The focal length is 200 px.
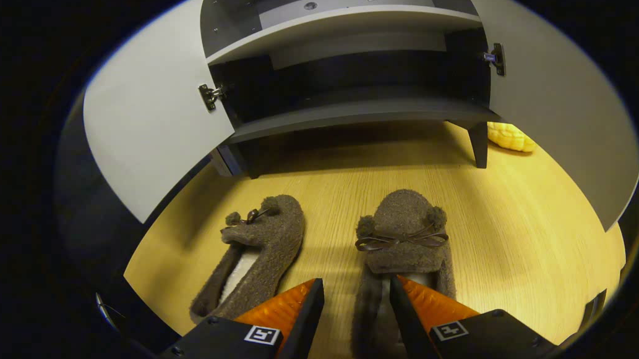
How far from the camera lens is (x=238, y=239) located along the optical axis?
18.7 centimetres

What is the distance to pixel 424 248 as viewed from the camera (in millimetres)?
136

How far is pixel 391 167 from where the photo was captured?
33.7 cm

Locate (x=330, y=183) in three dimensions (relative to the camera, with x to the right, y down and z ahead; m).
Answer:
(0.020, 0.007, 0.350)

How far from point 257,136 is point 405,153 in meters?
0.283

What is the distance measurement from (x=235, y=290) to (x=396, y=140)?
16.85 inches

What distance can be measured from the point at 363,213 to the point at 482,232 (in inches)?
6.59

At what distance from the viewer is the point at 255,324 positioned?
0.242 ft

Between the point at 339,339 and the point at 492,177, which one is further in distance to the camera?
the point at 492,177

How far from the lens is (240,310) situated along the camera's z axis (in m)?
0.131

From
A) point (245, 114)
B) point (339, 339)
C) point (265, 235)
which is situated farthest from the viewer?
point (245, 114)

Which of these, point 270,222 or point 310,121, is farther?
point 310,121

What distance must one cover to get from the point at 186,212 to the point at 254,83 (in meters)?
0.401

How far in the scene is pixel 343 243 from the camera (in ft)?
0.768

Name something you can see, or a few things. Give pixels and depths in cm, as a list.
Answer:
- open shoe cabinet [348,112]: 28.5 cm

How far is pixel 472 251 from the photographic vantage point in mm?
159

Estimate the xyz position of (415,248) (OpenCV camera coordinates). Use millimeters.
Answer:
(78, 64, 138)

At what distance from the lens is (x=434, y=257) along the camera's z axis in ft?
0.420
